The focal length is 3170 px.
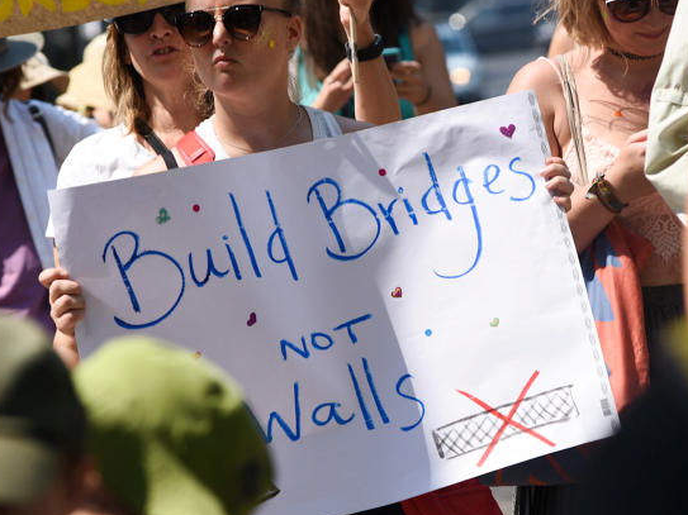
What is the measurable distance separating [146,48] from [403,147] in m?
1.59

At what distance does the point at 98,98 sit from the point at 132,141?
5.01 metres

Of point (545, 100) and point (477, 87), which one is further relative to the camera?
point (477, 87)

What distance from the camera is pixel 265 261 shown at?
6.75m

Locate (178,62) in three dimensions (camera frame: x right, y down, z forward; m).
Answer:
(-0.44, -0.51, 8.31)

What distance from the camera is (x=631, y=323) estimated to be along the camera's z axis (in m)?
7.14

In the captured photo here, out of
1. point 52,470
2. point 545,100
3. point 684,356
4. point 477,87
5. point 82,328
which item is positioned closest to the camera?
point 684,356

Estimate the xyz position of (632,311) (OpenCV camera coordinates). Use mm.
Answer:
(654, 123, 7164)

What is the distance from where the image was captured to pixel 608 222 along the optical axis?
24.1 ft

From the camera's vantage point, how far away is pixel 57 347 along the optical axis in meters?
6.66

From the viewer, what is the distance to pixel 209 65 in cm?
687

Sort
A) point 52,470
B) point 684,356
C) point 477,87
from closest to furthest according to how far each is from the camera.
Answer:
1. point 684,356
2. point 52,470
3. point 477,87

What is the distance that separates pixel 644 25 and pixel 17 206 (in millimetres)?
3439

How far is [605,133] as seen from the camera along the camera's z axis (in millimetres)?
7723

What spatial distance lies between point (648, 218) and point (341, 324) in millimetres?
1070

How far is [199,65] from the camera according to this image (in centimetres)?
694

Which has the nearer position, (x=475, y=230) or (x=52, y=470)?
(x=52, y=470)

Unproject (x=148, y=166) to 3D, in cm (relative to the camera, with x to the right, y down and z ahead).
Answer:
(-43, -20, 704)

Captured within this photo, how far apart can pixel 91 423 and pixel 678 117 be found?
1.68m

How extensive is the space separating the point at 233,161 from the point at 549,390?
2.73 feet

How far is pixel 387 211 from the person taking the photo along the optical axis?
6.87 m

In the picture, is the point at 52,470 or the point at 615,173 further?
the point at 615,173

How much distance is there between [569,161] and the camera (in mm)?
7669
